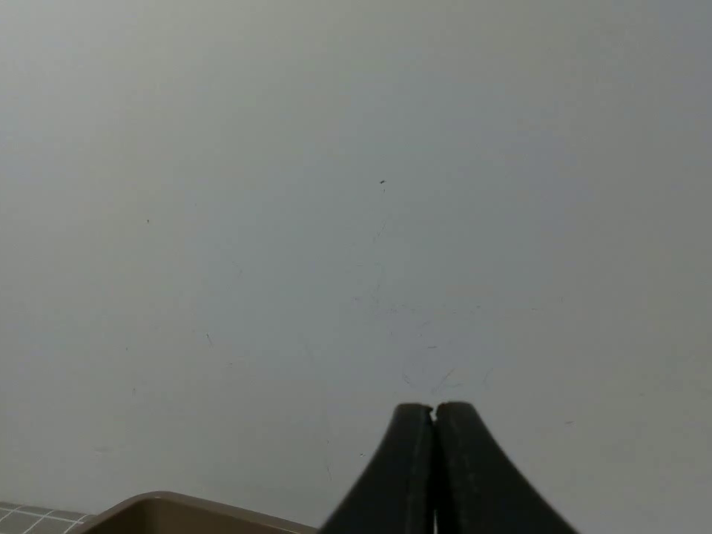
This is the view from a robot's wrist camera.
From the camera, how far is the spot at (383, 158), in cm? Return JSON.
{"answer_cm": 61.7}
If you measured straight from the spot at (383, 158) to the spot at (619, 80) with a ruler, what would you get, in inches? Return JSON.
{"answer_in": 8.4}
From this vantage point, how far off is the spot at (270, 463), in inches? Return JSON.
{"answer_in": 29.0}
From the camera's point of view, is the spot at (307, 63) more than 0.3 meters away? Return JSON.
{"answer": true}
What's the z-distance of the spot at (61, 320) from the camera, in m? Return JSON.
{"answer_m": 0.784}
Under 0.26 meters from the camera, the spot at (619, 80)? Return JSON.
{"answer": false}
